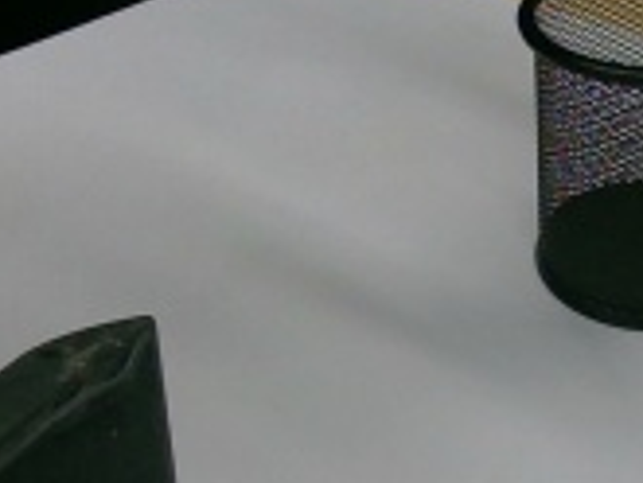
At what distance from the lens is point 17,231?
388 mm

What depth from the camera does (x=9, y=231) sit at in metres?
0.39

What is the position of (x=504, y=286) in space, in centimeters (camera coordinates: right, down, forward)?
(6.7, 1.6, 30.4)

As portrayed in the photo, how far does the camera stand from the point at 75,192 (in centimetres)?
40.6

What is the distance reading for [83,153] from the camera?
0.43m

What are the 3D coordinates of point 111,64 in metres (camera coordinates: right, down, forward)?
(-0.111, -0.097, 0.508)

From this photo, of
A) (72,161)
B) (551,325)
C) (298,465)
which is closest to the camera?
(298,465)

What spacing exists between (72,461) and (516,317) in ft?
0.76

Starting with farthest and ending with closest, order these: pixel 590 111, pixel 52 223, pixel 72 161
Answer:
pixel 72 161 → pixel 52 223 → pixel 590 111

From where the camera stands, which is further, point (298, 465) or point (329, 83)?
point (329, 83)

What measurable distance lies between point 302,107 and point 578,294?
20.3cm

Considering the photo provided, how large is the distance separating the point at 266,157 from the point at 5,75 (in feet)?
0.62

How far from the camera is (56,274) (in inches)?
14.11

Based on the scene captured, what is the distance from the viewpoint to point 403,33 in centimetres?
49.2

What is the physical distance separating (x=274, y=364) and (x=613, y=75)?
0.484 feet

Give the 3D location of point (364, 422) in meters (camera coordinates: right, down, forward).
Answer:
(0.014, 0.057, 0.266)

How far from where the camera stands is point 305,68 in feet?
1.55

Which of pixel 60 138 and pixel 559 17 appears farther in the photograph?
pixel 60 138

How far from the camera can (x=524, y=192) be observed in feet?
1.15

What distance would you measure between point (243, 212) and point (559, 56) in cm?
17.3

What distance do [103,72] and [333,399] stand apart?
29.2 cm

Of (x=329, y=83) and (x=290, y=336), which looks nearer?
(x=290, y=336)

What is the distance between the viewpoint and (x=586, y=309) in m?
0.28
